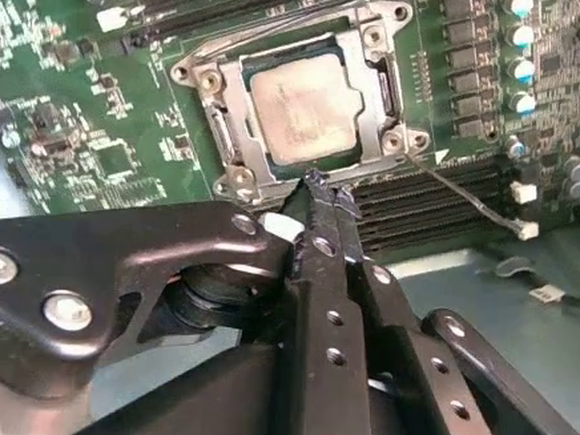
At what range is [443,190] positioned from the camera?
252 mm

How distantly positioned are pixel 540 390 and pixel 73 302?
0.180 meters

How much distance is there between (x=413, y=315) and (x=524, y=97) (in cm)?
15.0

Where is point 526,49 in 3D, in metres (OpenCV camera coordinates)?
(0.098, -0.069, 0.221)

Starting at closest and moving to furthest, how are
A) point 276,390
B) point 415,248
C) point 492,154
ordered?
point 276,390 → point 492,154 → point 415,248

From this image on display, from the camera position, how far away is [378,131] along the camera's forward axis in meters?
0.236

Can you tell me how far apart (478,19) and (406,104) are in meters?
0.043

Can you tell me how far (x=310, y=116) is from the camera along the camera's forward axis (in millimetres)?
228

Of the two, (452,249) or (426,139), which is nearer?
(426,139)

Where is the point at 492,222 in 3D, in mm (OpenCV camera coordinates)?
(99, 3, 259)

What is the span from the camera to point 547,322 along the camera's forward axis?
219 millimetres

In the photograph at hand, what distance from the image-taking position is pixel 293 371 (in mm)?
75

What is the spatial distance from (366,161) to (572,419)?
0.422 ft

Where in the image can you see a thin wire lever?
(471,196)

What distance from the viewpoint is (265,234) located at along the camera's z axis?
0.115 meters

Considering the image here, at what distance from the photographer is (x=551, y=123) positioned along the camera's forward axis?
0.236 meters

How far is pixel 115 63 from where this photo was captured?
22.6cm

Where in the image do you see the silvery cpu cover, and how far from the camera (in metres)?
[225,123], 0.232 metres

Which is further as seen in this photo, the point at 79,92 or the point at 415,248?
the point at 415,248
